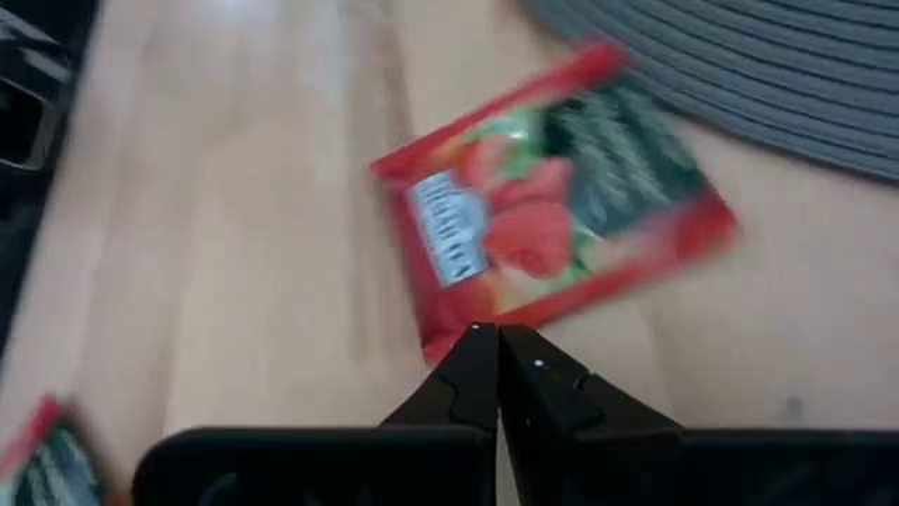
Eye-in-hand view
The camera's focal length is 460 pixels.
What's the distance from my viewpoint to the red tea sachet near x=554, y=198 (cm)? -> About 11.3 cm.
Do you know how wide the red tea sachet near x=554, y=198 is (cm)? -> About 7.3 cm.
